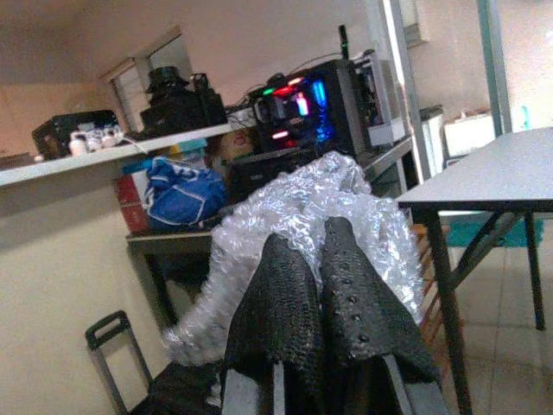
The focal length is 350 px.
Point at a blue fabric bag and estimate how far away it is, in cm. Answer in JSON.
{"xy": [185, 194], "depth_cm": 108.3}
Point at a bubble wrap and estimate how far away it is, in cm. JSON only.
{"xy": [292, 207], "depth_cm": 10.9}
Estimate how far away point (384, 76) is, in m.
1.530
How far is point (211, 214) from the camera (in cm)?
111.1
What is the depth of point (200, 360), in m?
0.124
